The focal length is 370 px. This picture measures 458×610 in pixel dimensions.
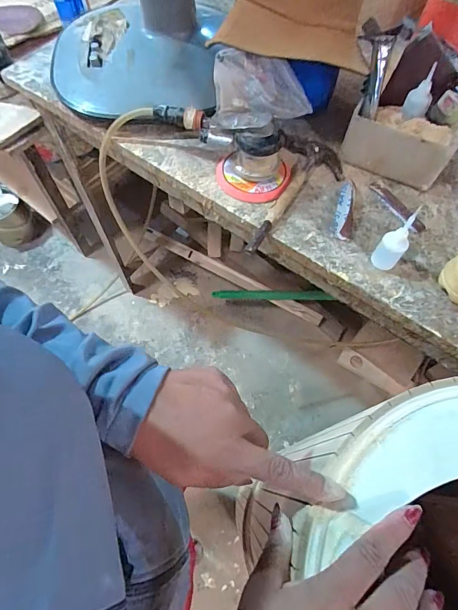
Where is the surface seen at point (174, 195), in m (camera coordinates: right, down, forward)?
(-0.094, -0.189, 0.635)

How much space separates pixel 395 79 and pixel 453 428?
1.626 feet

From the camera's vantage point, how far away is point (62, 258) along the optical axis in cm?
153.9

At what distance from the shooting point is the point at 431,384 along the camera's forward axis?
0.977 feet

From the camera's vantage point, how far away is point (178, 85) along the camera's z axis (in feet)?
1.920

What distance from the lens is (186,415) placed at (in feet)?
0.844

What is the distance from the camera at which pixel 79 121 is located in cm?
62.9

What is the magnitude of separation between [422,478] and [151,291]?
4.128 feet

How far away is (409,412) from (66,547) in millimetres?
249

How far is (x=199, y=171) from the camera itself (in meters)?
0.588

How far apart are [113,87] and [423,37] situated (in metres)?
0.461

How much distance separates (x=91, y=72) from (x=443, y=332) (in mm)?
684

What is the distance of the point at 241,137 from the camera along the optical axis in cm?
50.8

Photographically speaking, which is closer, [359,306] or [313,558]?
[313,558]

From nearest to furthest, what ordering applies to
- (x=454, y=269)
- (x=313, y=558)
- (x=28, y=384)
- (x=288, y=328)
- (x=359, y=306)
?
(x=28, y=384), (x=313, y=558), (x=454, y=269), (x=359, y=306), (x=288, y=328)

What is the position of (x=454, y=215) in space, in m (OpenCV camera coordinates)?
(0.348, -0.139, 0.569)

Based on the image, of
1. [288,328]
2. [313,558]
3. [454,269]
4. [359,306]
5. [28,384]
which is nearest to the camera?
[28,384]

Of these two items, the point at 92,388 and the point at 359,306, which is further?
the point at 359,306

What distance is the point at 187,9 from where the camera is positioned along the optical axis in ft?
1.935

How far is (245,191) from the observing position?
1.839ft

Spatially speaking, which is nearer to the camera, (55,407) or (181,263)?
(55,407)

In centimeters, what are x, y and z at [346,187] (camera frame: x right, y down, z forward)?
(18.2, -18.2, 57.2)

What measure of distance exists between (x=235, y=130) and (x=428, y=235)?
1.048 feet
